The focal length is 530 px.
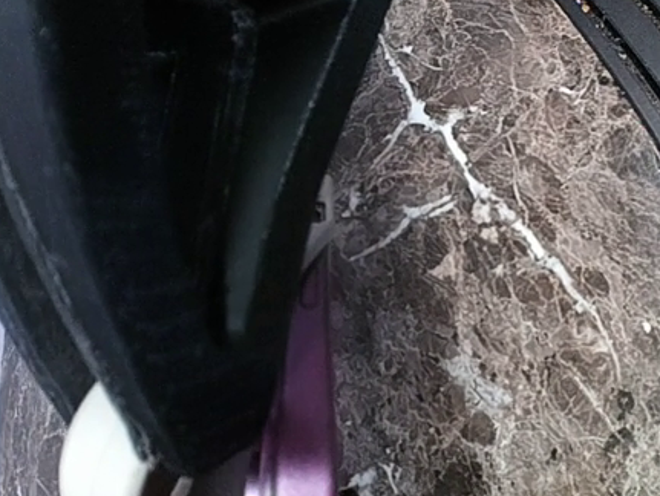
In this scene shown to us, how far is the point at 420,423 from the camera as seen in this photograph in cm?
24.5

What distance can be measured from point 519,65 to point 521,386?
7.07 inches

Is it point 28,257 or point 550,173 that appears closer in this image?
point 28,257

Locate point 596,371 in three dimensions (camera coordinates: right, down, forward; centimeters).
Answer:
(11.6, 5.4, 20.5)

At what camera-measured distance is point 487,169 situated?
0.273 metres

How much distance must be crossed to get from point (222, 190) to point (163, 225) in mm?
18

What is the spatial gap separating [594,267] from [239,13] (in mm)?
210

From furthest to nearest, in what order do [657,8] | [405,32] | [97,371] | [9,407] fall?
[9,407]
[405,32]
[657,8]
[97,371]

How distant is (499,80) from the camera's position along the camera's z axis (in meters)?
0.286

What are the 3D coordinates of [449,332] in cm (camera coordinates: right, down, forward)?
(5.9, 4.2, 25.5)

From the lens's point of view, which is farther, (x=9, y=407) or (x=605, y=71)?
(x=9, y=407)

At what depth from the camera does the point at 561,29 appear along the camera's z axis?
27.1 centimetres

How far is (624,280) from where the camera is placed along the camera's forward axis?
0.211 meters

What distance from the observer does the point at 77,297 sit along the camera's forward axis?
0.044m

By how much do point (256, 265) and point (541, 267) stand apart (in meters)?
0.208

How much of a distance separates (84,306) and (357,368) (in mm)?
245

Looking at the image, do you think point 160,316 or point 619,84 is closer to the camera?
point 160,316

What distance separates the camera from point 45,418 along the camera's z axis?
459 millimetres

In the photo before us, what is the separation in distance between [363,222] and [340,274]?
3.4 cm

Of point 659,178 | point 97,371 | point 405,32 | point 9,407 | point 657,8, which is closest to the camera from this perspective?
point 97,371

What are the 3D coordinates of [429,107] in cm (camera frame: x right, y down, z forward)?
(6.2, -8.5, 31.1)

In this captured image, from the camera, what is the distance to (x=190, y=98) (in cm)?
6.5

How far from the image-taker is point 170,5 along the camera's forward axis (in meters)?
0.059
